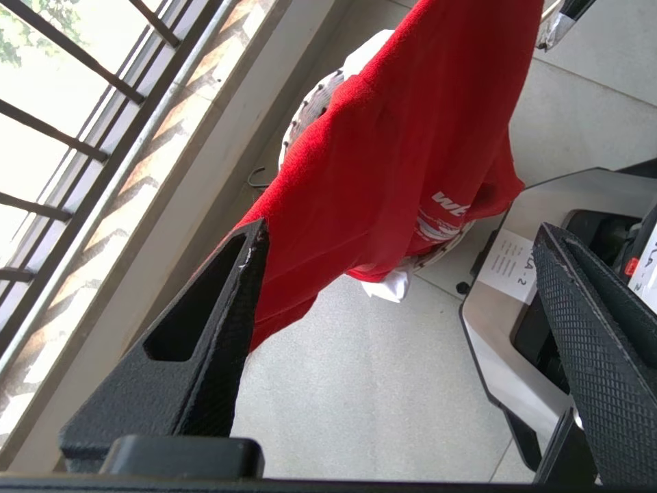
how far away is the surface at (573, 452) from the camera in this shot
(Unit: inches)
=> 16.6
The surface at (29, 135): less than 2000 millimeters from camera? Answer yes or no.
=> yes
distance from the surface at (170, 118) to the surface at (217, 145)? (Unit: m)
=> 0.108
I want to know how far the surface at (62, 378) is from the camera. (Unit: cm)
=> 91.8
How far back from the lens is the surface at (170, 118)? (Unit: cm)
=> 91.1
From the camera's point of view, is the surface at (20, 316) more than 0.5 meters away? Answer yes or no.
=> yes
